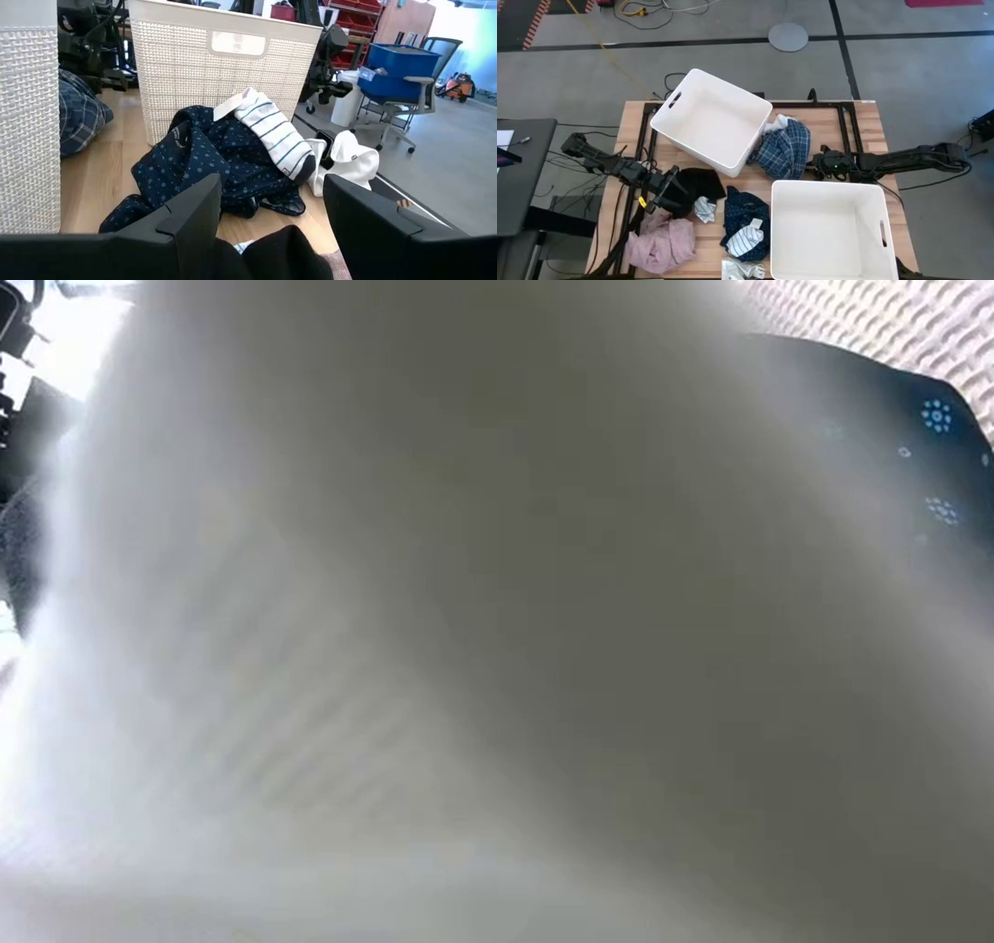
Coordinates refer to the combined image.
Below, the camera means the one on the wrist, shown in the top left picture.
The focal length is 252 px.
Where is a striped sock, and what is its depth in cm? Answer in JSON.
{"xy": [276, 140], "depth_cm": 37.2}
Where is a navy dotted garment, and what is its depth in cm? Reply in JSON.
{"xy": [206, 168], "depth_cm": 29.5}
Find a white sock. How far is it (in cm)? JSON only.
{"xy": [350, 158], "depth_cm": 41.9}
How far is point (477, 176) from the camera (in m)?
2.127
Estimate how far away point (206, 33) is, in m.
0.385
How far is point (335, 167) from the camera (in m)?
0.434
